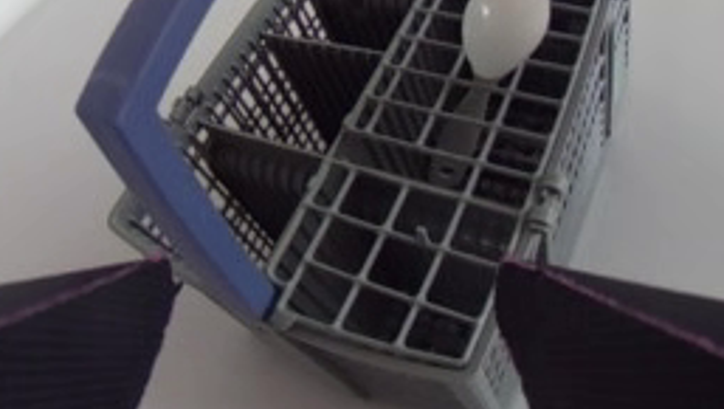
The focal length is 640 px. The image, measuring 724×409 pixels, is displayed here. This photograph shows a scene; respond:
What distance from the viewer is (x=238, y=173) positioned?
26.3 cm

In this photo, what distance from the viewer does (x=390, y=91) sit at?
0.219 meters

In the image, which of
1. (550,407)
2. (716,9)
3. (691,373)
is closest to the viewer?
(691,373)

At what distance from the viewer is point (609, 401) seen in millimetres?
70

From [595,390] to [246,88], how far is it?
0.751 feet

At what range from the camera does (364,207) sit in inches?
8.34

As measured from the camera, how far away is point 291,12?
288 millimetres

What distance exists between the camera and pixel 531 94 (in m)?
0.209

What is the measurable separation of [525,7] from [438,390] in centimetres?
13.9

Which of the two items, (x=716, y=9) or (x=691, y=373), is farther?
(x=716, y=9)

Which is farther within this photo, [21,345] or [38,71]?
[38,71]

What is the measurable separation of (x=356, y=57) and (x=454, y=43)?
0.136 feet

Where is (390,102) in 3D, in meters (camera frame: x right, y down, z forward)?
(0.010, -0.035, 0.217)

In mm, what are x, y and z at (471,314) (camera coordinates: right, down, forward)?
(31, 31, 178)

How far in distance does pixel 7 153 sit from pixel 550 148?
1.467 feet

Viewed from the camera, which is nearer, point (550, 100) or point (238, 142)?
point (550, 100)

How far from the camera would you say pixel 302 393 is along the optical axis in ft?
0.990

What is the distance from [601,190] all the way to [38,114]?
43.4 centimetres

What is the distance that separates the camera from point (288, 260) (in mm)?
201

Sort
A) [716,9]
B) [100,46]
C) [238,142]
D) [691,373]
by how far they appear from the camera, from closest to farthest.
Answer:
[691,373], [238,142], [716,9], [100,46]

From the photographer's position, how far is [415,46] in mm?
226

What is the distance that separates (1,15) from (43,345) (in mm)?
647

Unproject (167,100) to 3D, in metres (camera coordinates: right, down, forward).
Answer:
(-0.138, -0.072, 0.434)
